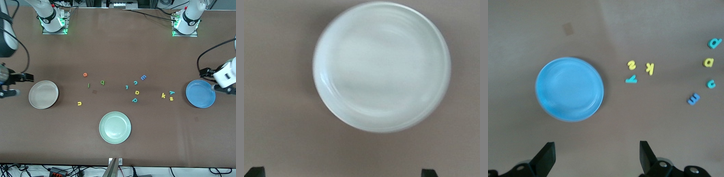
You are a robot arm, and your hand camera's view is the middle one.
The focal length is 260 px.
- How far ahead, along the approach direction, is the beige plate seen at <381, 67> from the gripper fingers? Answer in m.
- 0.250 m
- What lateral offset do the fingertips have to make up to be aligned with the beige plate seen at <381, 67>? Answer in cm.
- 4.1 cm to the right
